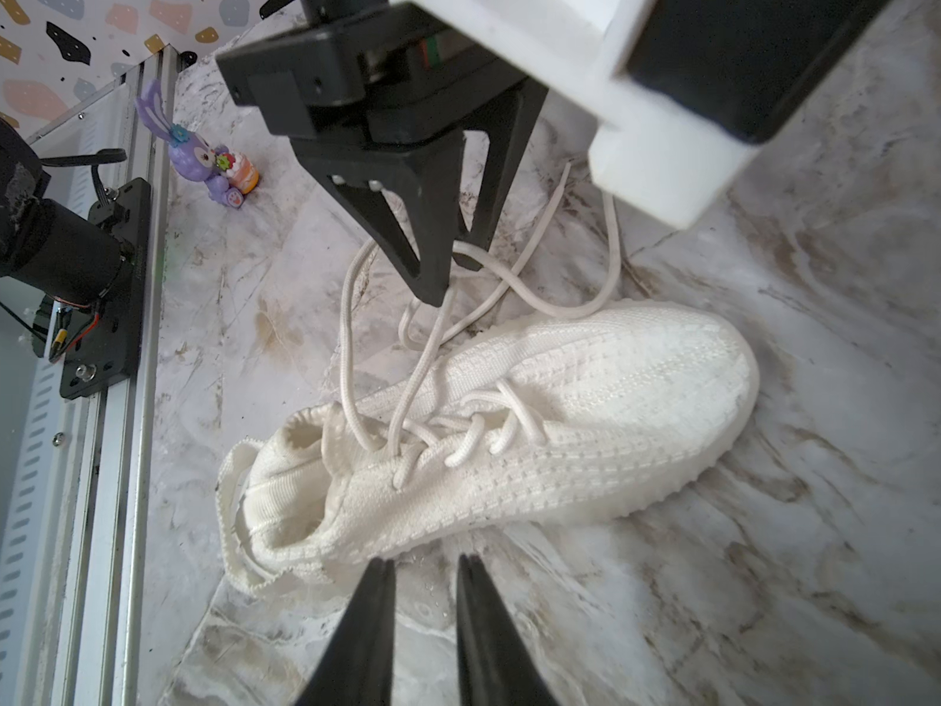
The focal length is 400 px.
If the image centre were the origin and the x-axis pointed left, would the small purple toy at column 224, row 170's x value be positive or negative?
positive
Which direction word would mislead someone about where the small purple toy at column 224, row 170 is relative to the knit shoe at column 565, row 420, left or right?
right
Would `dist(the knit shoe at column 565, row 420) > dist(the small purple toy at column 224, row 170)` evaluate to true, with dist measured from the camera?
no
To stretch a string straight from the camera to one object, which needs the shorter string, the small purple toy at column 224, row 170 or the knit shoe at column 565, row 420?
the knit shoe
